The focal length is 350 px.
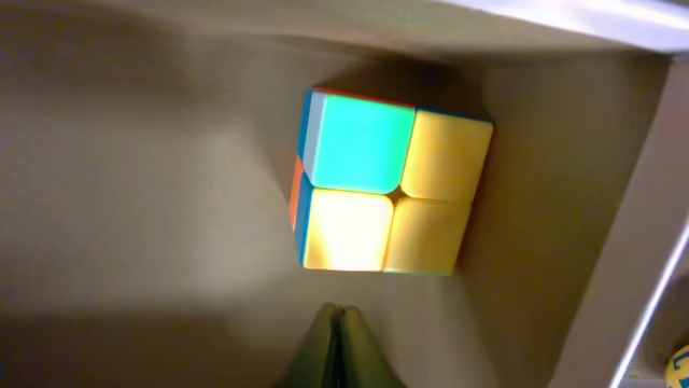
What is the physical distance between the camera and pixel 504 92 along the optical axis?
10.4 cm

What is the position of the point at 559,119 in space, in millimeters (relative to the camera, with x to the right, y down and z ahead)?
(52, -18, 83)

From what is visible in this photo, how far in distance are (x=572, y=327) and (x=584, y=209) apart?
0.027 meters

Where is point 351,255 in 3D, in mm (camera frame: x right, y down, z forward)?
(3, 20, 109)

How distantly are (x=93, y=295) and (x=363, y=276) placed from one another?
115 millimetres

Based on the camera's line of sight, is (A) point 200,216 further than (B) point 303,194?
Yes

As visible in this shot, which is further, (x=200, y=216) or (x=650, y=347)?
(x=650, y=347)

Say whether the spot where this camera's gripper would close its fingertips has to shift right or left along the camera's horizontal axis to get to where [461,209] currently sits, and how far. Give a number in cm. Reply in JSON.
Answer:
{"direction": "right", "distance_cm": 3.8}

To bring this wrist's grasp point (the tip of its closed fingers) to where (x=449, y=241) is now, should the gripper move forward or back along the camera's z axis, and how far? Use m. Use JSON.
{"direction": "forward", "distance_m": 0.018}

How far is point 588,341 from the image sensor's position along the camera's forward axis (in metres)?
0.074

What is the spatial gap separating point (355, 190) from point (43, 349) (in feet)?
0.507

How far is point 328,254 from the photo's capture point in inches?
4.23

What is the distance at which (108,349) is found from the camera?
15.4cm

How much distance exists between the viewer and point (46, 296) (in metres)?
0.141

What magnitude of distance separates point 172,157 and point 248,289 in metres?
0.066

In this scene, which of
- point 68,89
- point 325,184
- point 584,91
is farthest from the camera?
point 68,89

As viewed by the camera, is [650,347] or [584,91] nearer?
[584,91]

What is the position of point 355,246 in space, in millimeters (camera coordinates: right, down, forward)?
(4, 16, 108)

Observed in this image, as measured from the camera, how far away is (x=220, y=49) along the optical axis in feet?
0.403

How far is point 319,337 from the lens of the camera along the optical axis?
2.80 inches

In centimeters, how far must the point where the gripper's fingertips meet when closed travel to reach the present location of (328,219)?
2.9

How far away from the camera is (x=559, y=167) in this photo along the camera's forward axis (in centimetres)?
8.3

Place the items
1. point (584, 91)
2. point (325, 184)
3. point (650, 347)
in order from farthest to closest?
point (650, 347)
point (325, 184)
point (584, 91)

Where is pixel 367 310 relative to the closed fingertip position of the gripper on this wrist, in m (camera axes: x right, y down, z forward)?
(0.013, 0.021, 0.069)

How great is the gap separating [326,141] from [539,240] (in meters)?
0.060

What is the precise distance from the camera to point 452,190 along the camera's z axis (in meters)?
0.106
